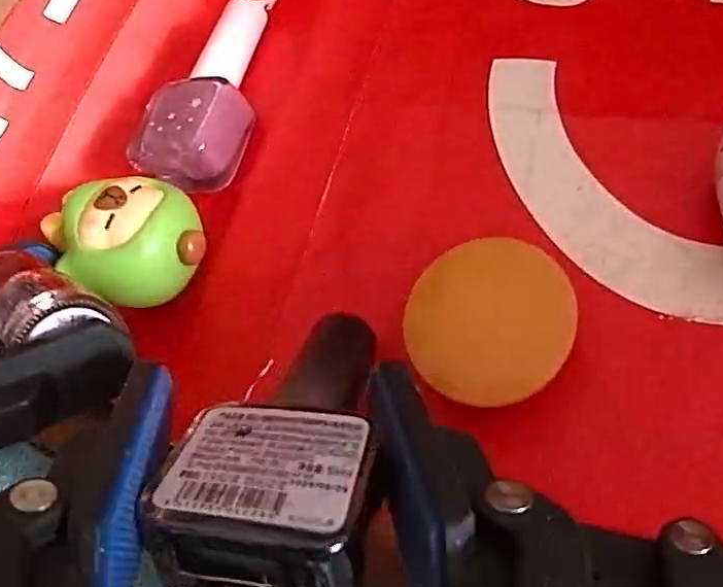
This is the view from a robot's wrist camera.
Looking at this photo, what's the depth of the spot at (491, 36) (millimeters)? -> Roughly 186 millimeters.
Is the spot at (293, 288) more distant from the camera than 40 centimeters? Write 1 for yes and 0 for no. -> 0
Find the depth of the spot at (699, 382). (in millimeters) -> It's about 127 millimeters away.
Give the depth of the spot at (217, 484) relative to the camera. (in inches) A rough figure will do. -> Depth: 3 inches.
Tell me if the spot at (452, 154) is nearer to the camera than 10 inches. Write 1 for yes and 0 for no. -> 1
